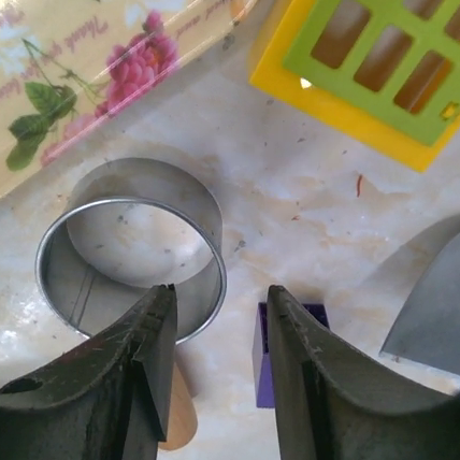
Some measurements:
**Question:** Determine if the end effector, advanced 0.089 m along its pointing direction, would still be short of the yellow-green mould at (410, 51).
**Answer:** no

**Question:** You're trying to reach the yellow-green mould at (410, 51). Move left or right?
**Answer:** right

